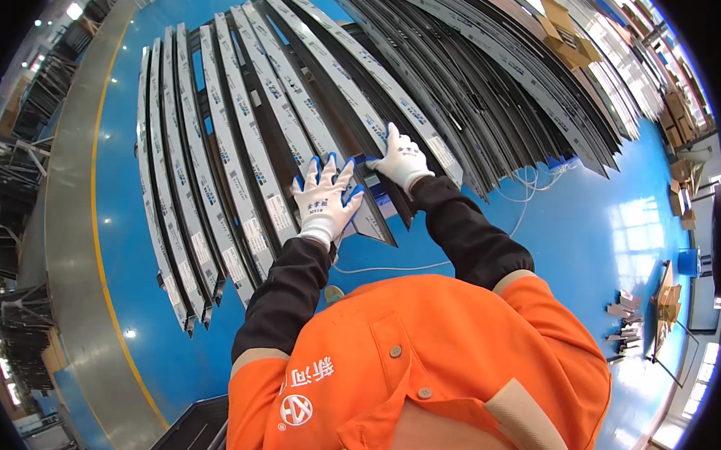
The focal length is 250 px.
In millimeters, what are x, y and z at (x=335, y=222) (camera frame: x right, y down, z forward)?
(-44, -4, 440)

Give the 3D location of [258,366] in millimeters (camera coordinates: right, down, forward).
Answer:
(-105, 145, 212)

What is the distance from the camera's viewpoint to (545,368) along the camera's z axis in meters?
0.137

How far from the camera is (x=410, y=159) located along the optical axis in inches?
17.82

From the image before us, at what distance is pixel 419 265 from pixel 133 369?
2.588 meters

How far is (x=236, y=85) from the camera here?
52.4 cm

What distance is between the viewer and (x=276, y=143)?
0.553 m

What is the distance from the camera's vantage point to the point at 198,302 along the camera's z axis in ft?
1.475

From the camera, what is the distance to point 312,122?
50.3 cm

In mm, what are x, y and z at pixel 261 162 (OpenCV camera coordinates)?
(-208, -137, 493)

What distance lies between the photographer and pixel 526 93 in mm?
513

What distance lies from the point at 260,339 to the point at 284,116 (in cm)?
45.8

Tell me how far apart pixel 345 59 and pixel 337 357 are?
696mm

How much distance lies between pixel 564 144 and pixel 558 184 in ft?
4.241

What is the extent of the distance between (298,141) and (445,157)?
1.014 feet

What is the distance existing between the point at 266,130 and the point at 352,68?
0.930 feet

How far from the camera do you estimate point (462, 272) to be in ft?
1.102

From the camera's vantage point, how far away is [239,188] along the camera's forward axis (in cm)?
48.5
